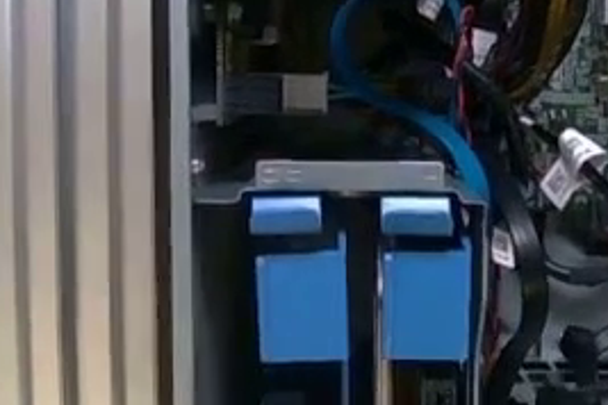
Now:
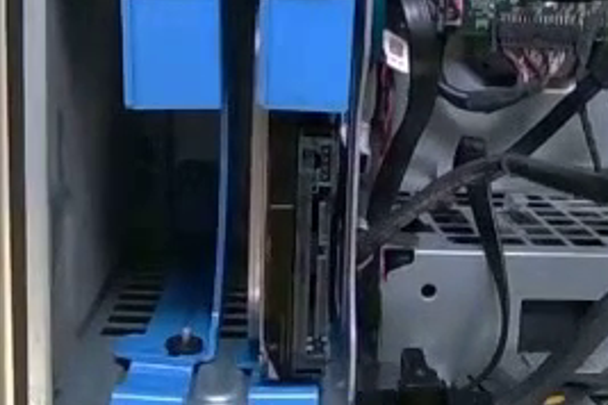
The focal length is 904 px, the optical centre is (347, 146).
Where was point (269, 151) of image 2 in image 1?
[393, 394]
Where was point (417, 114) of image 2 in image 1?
[529, 332]
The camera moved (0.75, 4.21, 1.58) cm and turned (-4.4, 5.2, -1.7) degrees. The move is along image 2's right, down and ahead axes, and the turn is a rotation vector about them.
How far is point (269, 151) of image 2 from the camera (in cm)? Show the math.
Same point in image 1: (393, 394)
Lens distortion: small
Without the rotation = (393, 394) rotated by (4.4, -5.2, 1.7) degrees = (305, 321)
Shift in y = 321 - 151 = 170 px
Pixels from centre = 321 - 146 = 175 px
Depth = (focal length * move down - pixels from centre * move ahead) / shift = (904 * 4.21 - 175 * 1.58) / 170 = (3805.84 - 276.5) / 170 = 3529.34 / 170 = 20.8 cm
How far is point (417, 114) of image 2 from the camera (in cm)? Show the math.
Same point in image 1: (529, 332)
Lens distortion: small
Without the rotation = (529, 332) rotated by (4.4, -5.2, 1.7) degrees = (439, 263)
Shift in y = 263 - 114 = 149 px
Pixels from centre = 263 - 146 = 117 px
Depth = (focal length * move down - pixels from centre * move ahead) / shift = (904 * 4.21 - 117 * 1.58) / 149 = (3805.84 - 184.86) / 149 = 3620.98 / 149 = 24.3 cm
